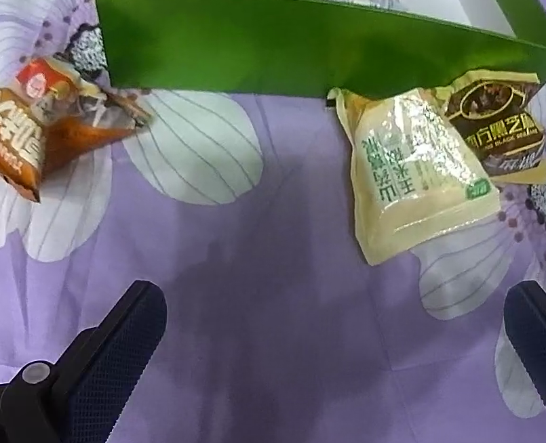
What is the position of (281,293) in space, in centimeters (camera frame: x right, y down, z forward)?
(0.3, 3.2, 18.5)

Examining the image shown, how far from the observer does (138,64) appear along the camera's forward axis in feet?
0.646

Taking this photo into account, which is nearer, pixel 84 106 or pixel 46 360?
pixel 46 360

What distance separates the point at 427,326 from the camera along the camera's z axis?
7.37 inches

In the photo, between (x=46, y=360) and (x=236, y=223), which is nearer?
(x=46, y=360)

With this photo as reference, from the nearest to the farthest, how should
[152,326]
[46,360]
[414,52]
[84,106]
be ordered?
[152,326]
[46,360]
[84,106]
[414,52]

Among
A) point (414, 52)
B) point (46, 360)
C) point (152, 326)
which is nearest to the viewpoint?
point (152, 326)

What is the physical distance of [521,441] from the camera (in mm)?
166

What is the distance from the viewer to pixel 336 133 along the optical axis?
22.5 cm

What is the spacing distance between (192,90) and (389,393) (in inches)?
7.27

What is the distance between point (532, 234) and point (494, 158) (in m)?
0.062

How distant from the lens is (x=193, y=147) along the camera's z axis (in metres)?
0.208

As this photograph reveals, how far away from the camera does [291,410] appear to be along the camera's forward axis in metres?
0.164

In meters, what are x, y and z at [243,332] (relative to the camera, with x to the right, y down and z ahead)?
(-0.013, 0.048, 0.175)

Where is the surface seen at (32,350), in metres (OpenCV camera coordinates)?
(-0.105, 0.058, 0.154)

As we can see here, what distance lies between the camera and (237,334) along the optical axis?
175 mm

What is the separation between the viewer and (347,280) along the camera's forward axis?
0.631 feet

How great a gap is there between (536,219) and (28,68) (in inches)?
11.43

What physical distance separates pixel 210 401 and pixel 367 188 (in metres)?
0.121

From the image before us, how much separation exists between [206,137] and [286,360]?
11.7 centimetres

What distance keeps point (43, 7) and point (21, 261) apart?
0.168m

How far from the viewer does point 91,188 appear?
190 mm

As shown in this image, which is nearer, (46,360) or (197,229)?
(46,360)
